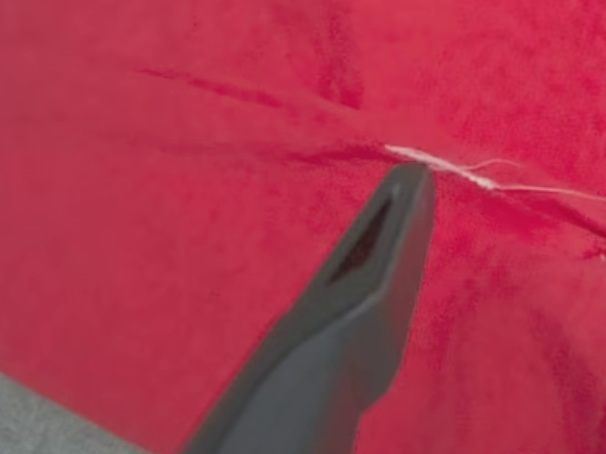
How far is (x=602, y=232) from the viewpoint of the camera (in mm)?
149

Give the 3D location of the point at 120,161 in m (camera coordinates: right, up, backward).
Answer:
(-0.046, 0.018, -0.213)

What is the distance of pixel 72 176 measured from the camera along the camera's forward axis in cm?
21.9

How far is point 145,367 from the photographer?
0.625ft

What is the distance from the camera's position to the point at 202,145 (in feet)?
0.663

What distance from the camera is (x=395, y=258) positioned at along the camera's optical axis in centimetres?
9.1

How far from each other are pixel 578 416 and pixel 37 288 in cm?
13.8

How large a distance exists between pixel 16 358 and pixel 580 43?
0.157 meters

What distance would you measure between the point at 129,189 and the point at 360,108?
0.209 ft

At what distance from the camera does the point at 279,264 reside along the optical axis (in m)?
0.182

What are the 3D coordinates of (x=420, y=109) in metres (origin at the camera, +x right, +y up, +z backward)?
(0.027, 0.028, -0.179)

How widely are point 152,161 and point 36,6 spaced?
81 millimetres

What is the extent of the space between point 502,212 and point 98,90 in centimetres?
12.2

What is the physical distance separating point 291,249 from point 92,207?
0.059 meters

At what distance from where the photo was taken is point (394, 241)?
0.307ft

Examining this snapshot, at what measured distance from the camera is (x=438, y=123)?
6.93 inches

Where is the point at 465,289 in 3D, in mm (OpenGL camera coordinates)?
(34, -14, -158)

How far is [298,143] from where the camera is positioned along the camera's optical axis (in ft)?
0.613
